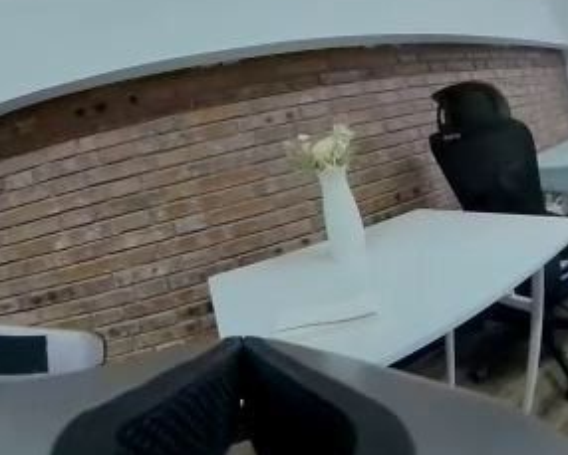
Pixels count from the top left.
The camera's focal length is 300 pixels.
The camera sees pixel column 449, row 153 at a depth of 1049 millimeters.
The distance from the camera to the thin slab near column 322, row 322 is 479 millimeters.
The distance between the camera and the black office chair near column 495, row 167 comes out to 884 millimeters.
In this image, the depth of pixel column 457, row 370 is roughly 1257 millimeters.
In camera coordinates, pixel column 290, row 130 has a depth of 1083 millimeters.
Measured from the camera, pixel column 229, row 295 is 730 millimeters away.
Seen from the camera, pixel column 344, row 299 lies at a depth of 578 millimeters.
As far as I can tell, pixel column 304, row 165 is 770 millimeters from the camera.
